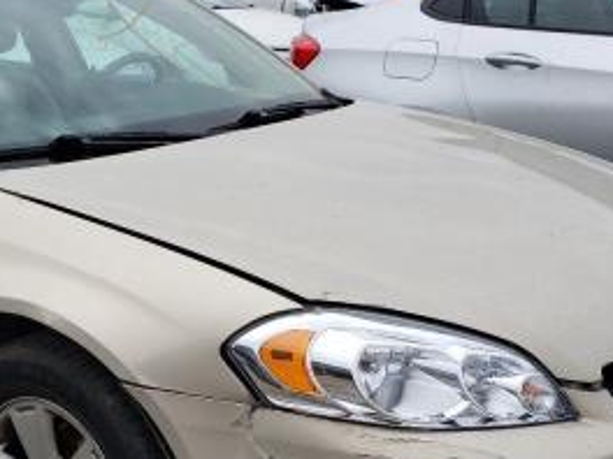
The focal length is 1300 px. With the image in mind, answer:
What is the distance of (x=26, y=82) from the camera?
11.0ft

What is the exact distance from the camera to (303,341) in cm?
245

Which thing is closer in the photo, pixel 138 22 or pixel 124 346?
pixel 124 346

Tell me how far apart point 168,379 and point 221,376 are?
0.11 meters

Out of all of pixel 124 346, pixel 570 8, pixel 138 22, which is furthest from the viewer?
pixel 570 8

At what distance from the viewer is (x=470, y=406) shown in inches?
96.2

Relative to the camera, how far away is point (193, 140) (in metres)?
3.30

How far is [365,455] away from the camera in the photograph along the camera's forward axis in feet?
7.84

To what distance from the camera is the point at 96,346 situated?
2.57 m

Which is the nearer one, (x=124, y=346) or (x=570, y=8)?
(x=124, y=346)

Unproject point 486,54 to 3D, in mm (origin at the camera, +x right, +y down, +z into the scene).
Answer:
(707, -695, 5396)

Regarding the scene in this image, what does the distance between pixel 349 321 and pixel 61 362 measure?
62 cm

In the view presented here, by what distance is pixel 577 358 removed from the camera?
2.55 meters

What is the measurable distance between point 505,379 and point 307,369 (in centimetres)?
37

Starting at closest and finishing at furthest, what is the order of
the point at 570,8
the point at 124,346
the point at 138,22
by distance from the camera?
the point at 124,346, the point at 138,22, the point at 570,8

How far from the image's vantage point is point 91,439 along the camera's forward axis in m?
2.64

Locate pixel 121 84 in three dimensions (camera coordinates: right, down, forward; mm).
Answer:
(-499, -393, 3524)

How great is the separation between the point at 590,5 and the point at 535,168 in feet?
6.67

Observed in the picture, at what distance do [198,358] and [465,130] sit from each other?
5.13ft

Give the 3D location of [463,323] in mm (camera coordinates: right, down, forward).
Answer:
(291, 178, 2501)

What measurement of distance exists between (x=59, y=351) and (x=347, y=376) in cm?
64

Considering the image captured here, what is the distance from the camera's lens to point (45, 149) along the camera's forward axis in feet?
10.2
